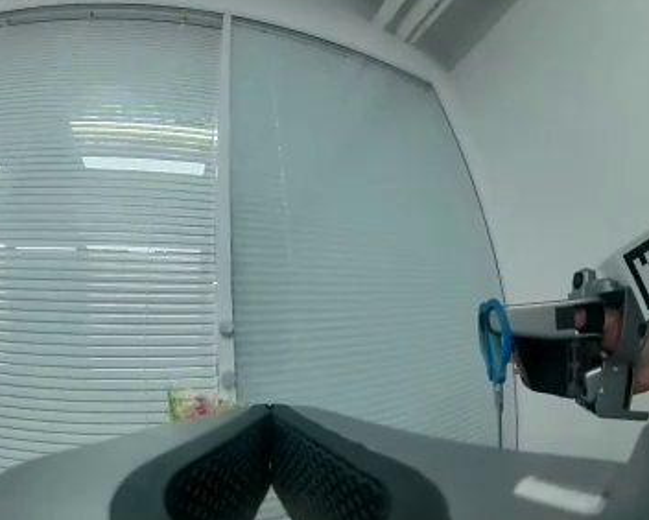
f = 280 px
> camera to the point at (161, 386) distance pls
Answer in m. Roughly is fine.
Approximately 0.47 metres
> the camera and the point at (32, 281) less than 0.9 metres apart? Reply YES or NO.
YES
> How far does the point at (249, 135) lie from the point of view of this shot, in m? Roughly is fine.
Approximately 0.76 metres
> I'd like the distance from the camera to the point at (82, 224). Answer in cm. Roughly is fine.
Approximately 48 centimetres
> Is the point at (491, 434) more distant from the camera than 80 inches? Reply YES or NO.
NO
